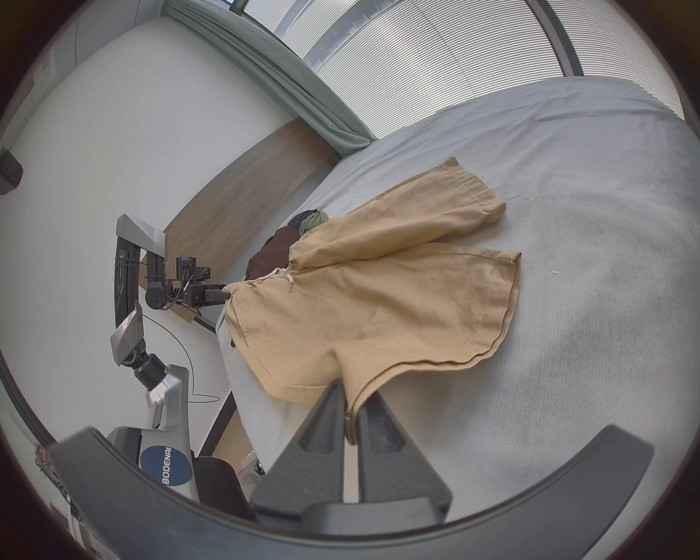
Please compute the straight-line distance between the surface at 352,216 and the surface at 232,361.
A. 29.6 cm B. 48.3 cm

B

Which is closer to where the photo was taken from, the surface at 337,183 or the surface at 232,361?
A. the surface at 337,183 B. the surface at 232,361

B

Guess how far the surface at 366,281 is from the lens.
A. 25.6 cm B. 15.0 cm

A

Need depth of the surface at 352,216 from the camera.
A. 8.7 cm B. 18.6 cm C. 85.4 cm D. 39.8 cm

D

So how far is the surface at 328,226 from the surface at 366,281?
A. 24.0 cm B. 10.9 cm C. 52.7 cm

A

